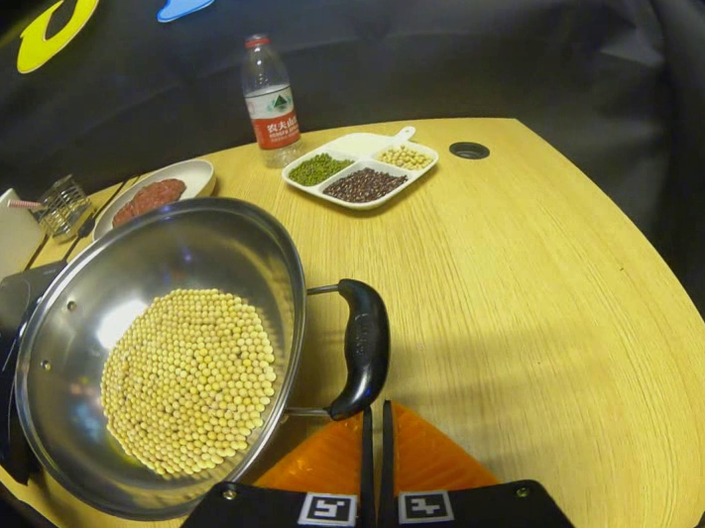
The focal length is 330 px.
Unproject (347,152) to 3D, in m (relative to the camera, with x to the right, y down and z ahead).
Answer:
(-0.008, -0.165, 0.389)

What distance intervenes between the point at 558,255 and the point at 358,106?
15.87 inches

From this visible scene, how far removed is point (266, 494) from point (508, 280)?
225mm

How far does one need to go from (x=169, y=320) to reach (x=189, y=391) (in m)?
0.080

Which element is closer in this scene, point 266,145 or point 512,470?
point 512,470

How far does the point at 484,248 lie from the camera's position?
0.253 metres

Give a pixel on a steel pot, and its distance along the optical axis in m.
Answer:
(173, 252), 0.256 m

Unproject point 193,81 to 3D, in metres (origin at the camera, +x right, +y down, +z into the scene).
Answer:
(-0.276, -0.356, 0.410)

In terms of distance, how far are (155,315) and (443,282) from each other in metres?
0.249

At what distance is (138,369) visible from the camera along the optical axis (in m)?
0.203

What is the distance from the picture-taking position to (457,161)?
359 millimetres

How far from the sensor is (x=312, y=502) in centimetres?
6.0

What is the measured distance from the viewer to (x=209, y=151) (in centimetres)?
52.4

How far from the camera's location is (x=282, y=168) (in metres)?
0.417

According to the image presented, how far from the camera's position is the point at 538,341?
183 mm

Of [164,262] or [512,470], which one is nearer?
[512,470]

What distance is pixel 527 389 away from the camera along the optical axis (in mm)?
160

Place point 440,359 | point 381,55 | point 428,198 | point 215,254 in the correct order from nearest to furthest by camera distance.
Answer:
point 440,359, point 215,254, point 428,198, point 381,55
